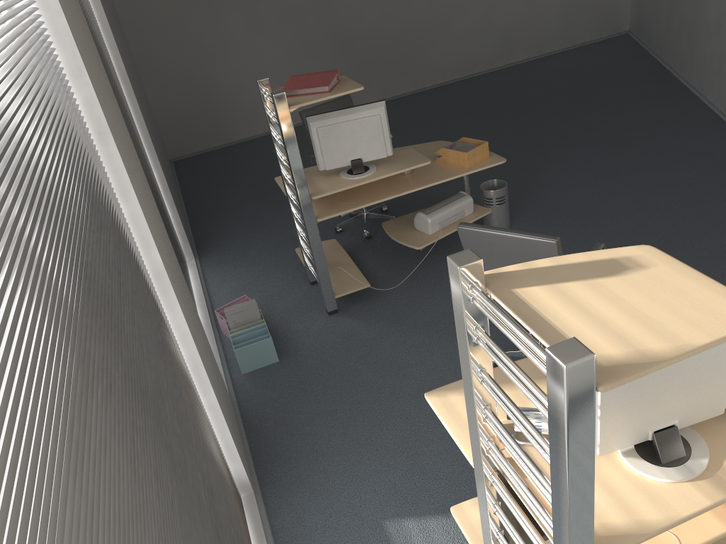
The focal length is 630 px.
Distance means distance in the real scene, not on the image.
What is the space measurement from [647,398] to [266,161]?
6197mm

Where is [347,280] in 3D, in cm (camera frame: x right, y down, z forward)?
(-11, 6, 448)

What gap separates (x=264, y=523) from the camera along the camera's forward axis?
295 cm

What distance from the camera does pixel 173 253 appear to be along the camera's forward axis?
3153 mm

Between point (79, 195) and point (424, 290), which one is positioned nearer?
point (79, 195)

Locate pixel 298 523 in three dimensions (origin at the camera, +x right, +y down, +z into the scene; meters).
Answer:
(-0.30, 1.18, 2.95)

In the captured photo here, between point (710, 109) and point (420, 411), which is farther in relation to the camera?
point (710, 109)

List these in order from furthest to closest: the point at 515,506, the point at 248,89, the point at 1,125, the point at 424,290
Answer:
the point at 248,89
the point at 424,290
the point at 515,506
the point at 1,125

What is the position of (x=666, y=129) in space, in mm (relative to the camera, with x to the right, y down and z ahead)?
(2946, -1378, 6097)

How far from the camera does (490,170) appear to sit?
237 inches

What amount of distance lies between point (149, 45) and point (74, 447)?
24.4ft

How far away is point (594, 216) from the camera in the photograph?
492cm

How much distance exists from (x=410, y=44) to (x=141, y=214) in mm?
6923

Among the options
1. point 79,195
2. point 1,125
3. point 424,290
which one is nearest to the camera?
point 1,125

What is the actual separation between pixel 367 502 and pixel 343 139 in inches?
88.2

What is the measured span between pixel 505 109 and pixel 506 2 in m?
2.15

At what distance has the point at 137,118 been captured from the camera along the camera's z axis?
189 inches

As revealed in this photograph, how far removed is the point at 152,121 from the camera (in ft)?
21.1

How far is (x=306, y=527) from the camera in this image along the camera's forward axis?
292 centimetres

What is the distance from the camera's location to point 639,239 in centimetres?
452

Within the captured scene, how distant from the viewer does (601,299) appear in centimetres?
157

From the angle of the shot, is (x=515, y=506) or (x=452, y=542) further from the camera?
(x=452, y=542)

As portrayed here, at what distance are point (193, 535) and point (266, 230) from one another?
14.4 ft
